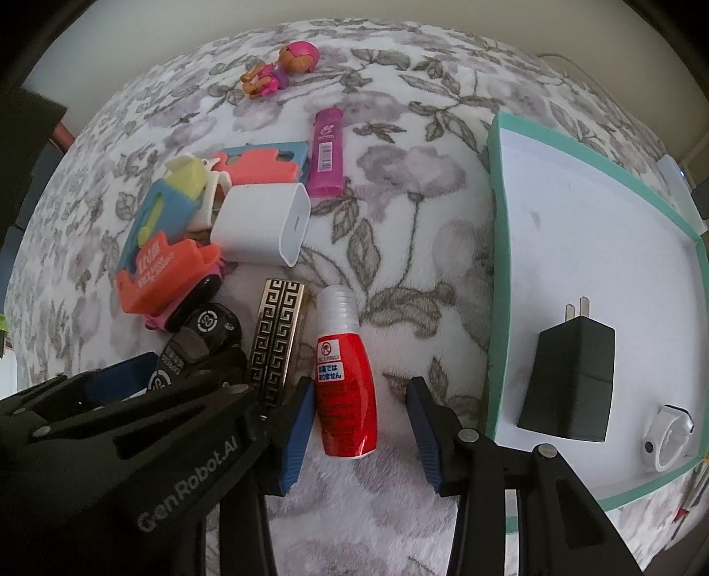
Q: Ignore everything else; how wide is the red bottle seen at (345,376)?
A: 2.4 cm
Q: Give the 3D distance separating the black charger seen at (570,376) and the teal tray seen at (500,265).
A: 6.1 cm
Q: Which object has the greater depth, the black charger seen at (570,376) or the floral fleece cover seen at (421,185)?
A: The floral fleece cover
